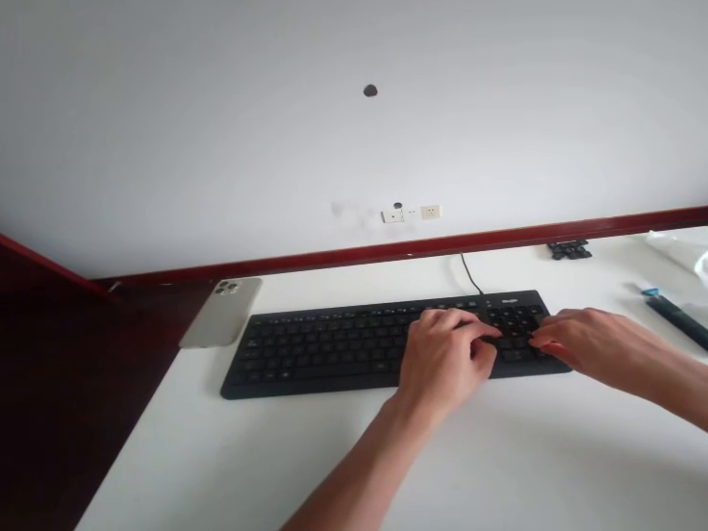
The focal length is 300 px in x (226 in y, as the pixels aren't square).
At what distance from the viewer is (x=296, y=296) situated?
516mm

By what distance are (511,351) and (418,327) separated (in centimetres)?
12.1

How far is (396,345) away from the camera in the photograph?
1.244ft

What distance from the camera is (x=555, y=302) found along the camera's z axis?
372 millimetres

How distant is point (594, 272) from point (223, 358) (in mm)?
569

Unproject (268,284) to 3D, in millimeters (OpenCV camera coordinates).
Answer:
(-145, 44, 570)

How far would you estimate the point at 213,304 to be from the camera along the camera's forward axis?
1.819 feet

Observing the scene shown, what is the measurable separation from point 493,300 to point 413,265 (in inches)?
6.57

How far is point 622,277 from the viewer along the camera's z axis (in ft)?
1.245

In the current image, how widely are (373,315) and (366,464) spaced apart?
21.7 cm

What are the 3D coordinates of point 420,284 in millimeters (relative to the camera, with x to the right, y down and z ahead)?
(109, 41, 471)

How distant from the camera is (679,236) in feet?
1.319

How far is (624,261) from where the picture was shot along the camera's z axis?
0.399 meters

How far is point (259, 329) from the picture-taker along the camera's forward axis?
465 millimetres

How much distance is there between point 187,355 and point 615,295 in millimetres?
620

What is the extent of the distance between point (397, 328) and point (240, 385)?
210 mm

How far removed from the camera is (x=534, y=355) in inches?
12.62

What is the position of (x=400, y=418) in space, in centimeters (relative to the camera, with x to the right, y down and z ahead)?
(4.3, 18.1, 26.6)
